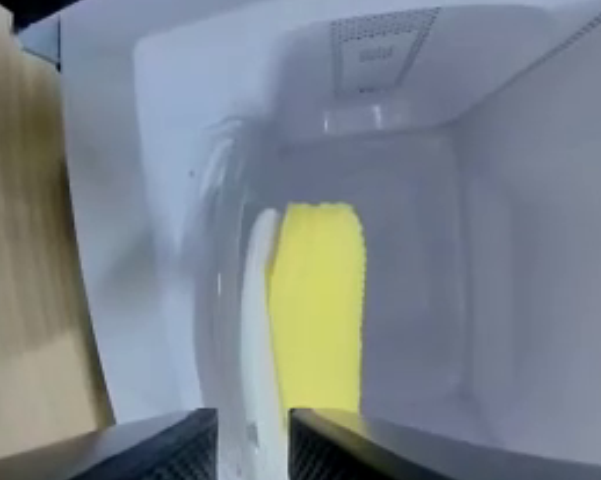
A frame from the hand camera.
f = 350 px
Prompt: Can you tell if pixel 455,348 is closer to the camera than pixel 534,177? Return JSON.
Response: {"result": false}

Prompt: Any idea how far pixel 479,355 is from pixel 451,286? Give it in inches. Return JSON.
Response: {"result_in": 2.9}

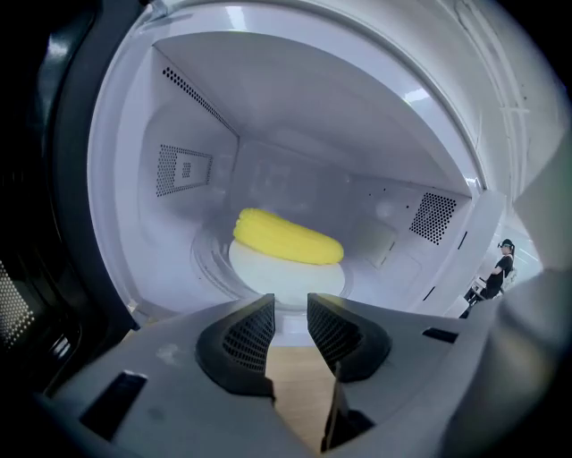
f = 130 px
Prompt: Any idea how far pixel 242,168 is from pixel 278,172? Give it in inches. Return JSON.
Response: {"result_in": 2.9}

